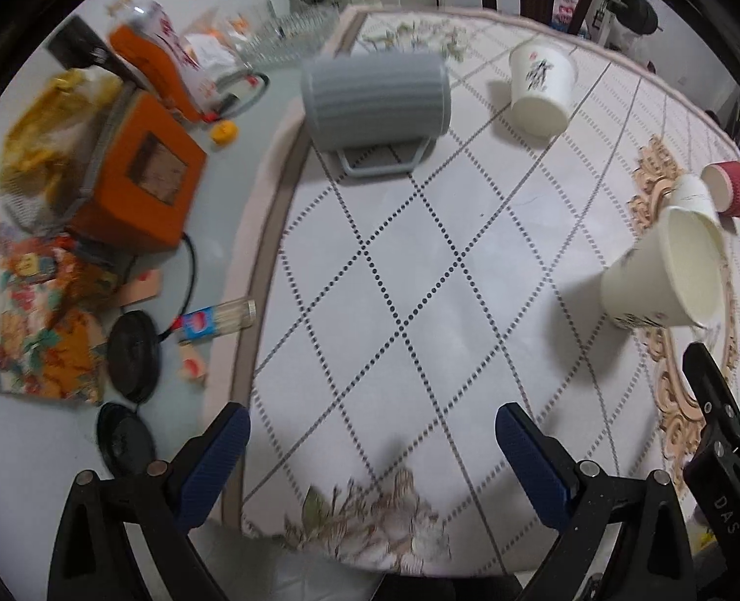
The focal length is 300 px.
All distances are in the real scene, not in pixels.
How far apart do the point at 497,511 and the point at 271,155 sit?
34.6 cm

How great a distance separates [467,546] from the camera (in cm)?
15.1

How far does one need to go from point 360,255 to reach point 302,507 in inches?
7.40

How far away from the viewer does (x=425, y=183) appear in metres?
0.219

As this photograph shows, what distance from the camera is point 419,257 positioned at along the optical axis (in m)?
0.205

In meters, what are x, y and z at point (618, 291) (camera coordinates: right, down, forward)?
(0.171, -0.009, 0.154)

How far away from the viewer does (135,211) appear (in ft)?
0.599

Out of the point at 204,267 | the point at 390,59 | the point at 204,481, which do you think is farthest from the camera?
the point at 204,267

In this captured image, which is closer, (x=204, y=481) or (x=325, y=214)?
(x=204, y=481)

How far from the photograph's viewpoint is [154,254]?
0.250 m

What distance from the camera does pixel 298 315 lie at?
20.8cm

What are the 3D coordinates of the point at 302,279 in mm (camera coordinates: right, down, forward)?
(-49, -15, 213)

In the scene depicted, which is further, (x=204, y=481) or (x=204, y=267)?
(x=204, y=267)

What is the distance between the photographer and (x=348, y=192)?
22.5 centimetres

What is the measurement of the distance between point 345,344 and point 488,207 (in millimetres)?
146

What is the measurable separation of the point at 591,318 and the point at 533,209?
3.69 inches

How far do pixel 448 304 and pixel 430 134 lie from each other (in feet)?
0.419

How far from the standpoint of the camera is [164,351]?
0.734 feet

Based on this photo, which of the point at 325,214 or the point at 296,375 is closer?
the point at 296,375

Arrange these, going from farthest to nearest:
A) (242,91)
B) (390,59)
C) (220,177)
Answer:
(242,91) → (220,177) → (390,59)

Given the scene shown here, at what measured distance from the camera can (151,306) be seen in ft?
0.779

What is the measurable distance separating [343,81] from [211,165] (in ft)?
0.606

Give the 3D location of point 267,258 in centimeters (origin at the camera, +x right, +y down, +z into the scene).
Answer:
(-7.9, -3.3, 22.2)
